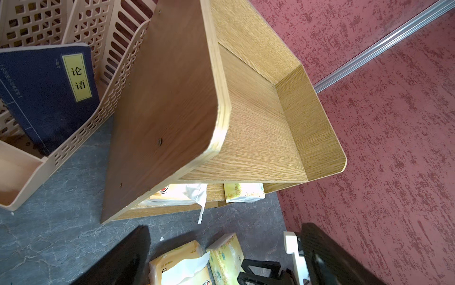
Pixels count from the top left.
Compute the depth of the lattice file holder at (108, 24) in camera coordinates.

It's 0.331m away.

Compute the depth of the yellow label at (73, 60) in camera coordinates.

It's 0.283m away.

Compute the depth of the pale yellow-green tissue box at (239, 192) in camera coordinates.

It's 0.334m away.

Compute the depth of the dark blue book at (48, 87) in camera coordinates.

It's 0.272m away.

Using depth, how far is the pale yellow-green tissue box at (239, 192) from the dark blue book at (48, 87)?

roughly 0.385m

